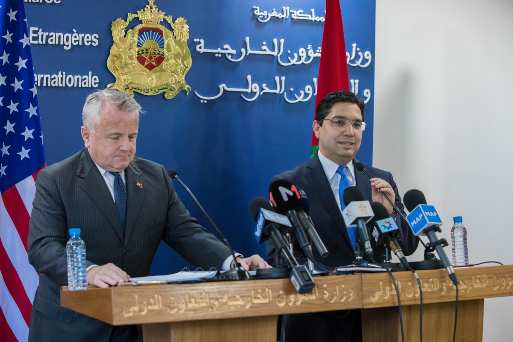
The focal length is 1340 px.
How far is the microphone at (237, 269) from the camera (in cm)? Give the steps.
Opposite edges: (167, 170), (239, 280)
Real span across the view ≈ 29.9 cm
Span in the image = √((239 − 167)² + (280 − 170)²) = 131 px
Depth = focal length × real span ÷ span in the image = 1340 × 29.9 ÷ 131 = 305.8 cm
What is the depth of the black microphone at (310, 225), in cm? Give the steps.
Opposite edges: (296, 186), (323, 257)
Real span across the view ≈ 17.1 cm
Span in the image = √((323 − 296)² + (257 − 186)²) = 76 px
Depth = focal length × real span ÷ span in the image = 1340 × 17.1 ÷ 76 = 301.5 cm
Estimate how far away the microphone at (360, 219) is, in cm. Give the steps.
Opposite edges: (347, 187), (373, 261)
Real span across the view ≈ 18.2 cm
Span in the image = √((373 − 347)² + (261 − 187)²) = 78 px
Depth = focal length × real span ÷ span in the image = 1340 × 18.2 ÷ 78 = 312.7 cm
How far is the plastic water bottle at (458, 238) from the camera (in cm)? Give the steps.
Opposite edges: (458, 215), (460, 266)
Real span across the view ≈ 13.6 cm
Span in the image = √((460 − 458)² + (266 − 215)²) = 51 px
Depth = focal length × real span ÷ span in the image = 1340 × 13.6 ÷ 51 = 357.3 cm
